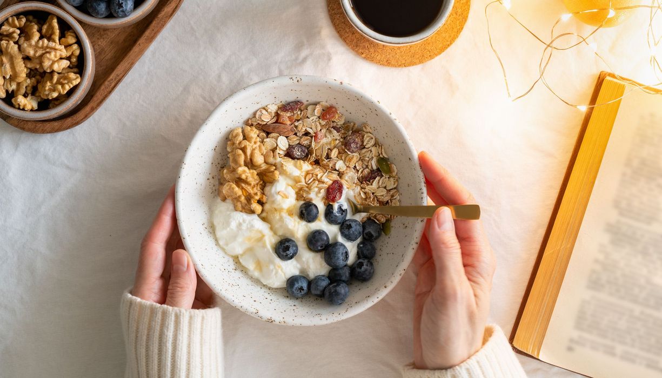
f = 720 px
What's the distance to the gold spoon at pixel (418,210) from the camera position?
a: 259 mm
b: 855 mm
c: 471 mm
c
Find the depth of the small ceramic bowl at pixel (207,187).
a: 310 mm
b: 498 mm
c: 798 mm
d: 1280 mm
b
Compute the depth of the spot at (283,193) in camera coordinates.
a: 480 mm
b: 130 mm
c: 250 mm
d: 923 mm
a
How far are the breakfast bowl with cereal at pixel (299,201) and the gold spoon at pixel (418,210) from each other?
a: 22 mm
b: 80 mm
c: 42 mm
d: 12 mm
b
